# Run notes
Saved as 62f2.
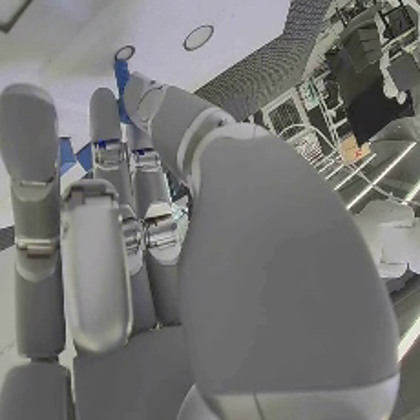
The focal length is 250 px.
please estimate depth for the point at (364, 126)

212cm.

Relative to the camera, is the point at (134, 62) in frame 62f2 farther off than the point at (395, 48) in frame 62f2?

No.

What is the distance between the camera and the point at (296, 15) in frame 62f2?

20cm.

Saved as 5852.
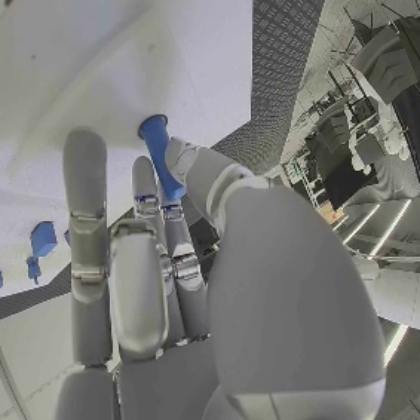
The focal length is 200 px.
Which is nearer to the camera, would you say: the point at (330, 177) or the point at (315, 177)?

The point at (330, 177).

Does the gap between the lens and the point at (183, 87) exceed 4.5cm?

Yes.

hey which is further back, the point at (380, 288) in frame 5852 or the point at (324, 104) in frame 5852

The point at (324, 104) in frame 5852.

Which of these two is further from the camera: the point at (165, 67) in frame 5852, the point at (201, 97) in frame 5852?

The point at (201, 97) in frame 5852.

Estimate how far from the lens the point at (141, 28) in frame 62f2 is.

11cm.

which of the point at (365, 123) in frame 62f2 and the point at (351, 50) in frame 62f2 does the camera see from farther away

The point at (365, 123) in frame 62f2.

